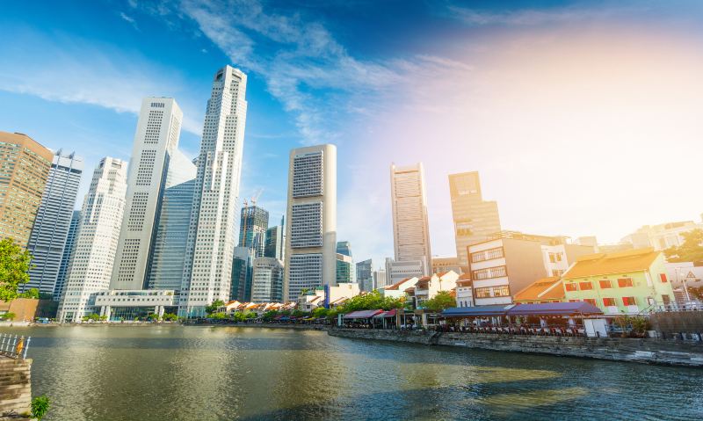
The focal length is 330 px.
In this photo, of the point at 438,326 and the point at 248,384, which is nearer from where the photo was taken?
the point at 248,384

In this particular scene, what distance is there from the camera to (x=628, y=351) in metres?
39.1

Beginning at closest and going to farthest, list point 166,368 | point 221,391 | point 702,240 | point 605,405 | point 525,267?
1. point 605,405
2. point 221,391
3. point 166,368
4. point 702,240
5. point 525,267

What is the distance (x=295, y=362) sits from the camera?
151 ft

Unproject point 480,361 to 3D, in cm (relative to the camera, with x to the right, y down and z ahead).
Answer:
(1671, 1961, 4344)

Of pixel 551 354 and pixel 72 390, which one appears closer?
pixel 72 390

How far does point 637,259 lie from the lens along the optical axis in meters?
53.3

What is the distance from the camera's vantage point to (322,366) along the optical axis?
1711 inches

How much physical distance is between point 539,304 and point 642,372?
21335 millimetres

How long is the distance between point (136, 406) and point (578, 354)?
162 feet

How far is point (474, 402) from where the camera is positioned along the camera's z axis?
84.0 ft

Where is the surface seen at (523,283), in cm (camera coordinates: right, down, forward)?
(3692, 1567, 7194)

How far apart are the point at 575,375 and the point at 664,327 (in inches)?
639

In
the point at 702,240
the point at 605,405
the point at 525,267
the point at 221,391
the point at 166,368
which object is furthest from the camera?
the point at 525,267

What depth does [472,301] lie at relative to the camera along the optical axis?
79.1 m

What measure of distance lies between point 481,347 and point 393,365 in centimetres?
2202

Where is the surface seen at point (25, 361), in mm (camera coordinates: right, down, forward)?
(-22538, 10435, 23109)

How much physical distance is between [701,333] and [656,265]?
18.8 m

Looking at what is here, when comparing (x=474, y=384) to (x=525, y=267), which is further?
(x=525, y=267)

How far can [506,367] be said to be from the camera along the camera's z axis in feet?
126

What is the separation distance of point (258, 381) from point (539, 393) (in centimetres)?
2635

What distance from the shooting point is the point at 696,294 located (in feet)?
182

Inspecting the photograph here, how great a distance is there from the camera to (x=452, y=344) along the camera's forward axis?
62.3 meters
